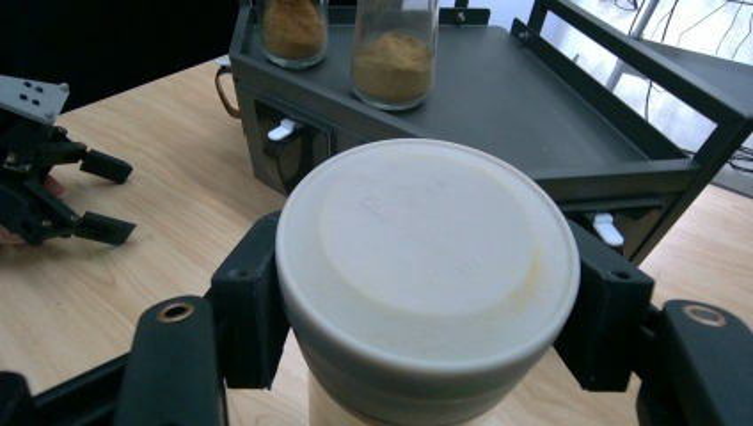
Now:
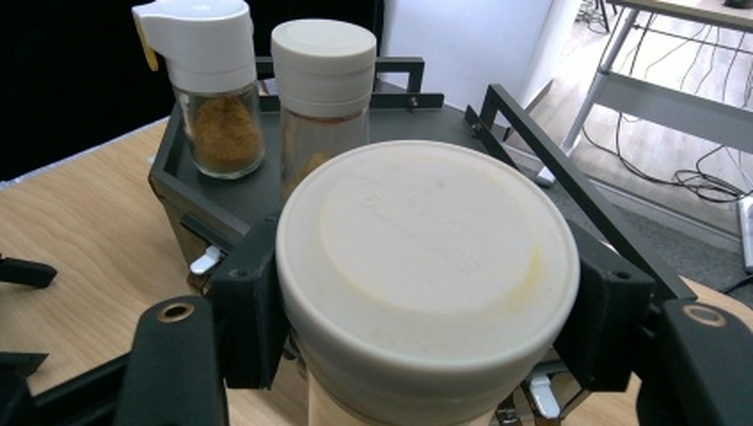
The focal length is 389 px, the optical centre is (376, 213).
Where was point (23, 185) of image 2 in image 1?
[93, 108]
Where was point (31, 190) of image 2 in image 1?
[99, 112]
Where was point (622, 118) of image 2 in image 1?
[652, 88]
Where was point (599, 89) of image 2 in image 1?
hidden
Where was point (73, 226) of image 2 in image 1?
[139, 139]
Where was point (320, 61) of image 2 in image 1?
out of view
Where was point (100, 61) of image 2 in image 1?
[138, 24]
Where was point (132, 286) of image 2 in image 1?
[199, 184]
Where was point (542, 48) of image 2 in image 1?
hidden
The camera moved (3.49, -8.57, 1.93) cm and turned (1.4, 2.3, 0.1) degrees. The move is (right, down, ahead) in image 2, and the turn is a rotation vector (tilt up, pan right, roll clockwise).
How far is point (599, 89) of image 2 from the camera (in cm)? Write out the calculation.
In image 1: hidden, so can't triangulate
Depth by eye ≈ 167.0 cm
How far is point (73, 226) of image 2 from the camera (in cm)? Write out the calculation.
In image 1: (139, 139)
Lens distortion: small
Corrected for the turn = (139, 139) rotated by (-1.4, -2.3, -0.1) degrees = (118, 147)
Disparity in y = 147 - 226 = -79 px
Pixels from centre = 147 - 213 = -66 px
Depth = (focal length · move down - pixels from centre · move ahead) / disparity = (389 · (-8.57) - (-66) · 1.93) / (-79) = (-3333.73 - (-127.38)) / (-79) = -3206.35 / (-79) = 40.6 cm
